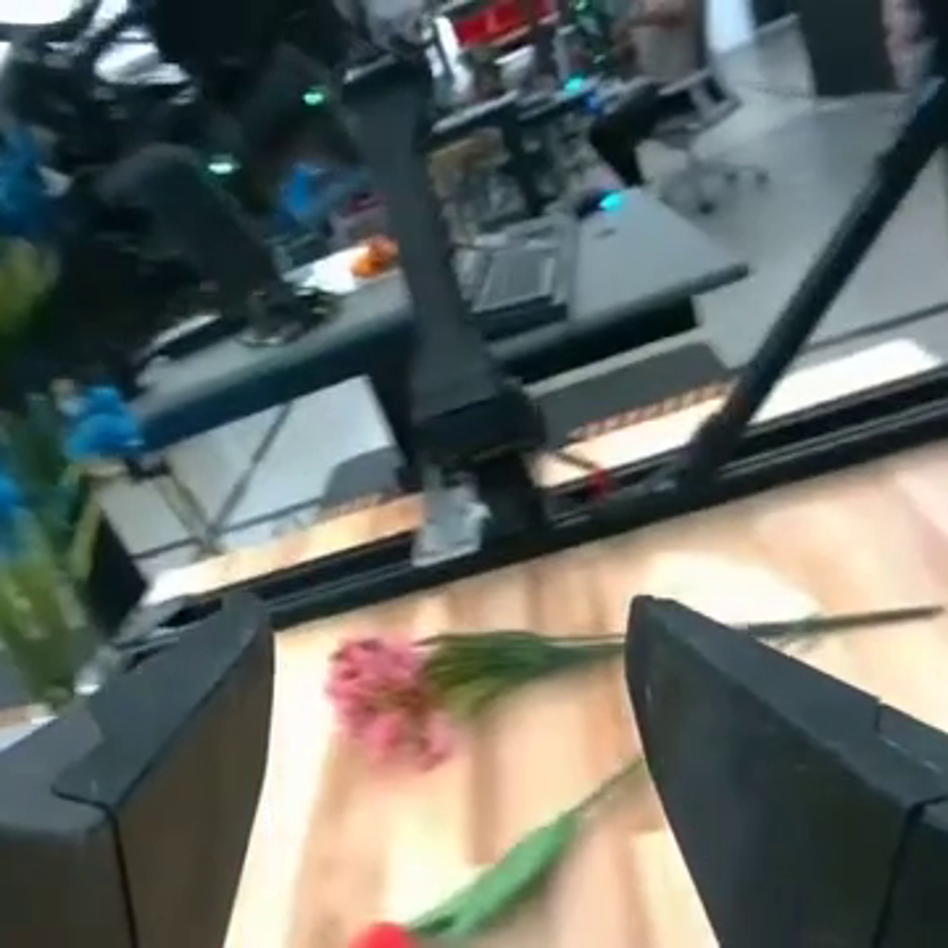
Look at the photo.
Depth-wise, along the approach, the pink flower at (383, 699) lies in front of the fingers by 13.8 in.
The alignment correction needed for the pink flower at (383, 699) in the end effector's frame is 0.3 in to the left and 9.8 in down.
